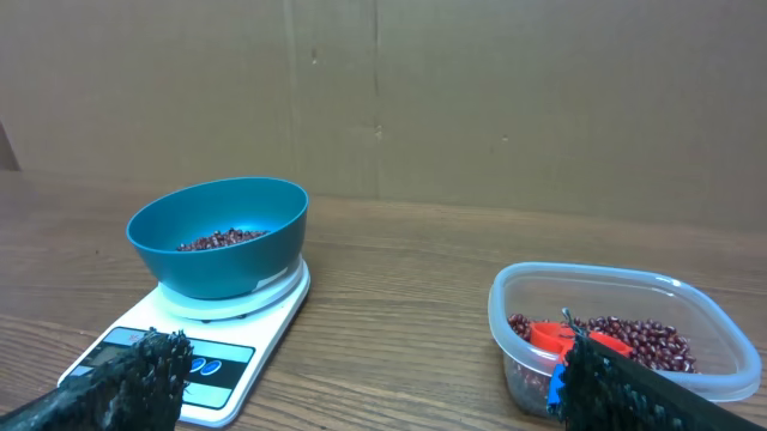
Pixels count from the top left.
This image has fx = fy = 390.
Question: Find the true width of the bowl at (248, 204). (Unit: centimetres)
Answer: 13.8 centimetres.

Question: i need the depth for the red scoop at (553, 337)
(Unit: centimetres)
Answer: 27.8 centimetres.

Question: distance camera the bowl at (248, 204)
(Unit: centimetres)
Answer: 45.6 centimetres.

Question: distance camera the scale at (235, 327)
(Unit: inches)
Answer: 13.4 inches.

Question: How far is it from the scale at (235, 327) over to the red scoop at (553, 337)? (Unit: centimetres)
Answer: 26.0 centimetres.

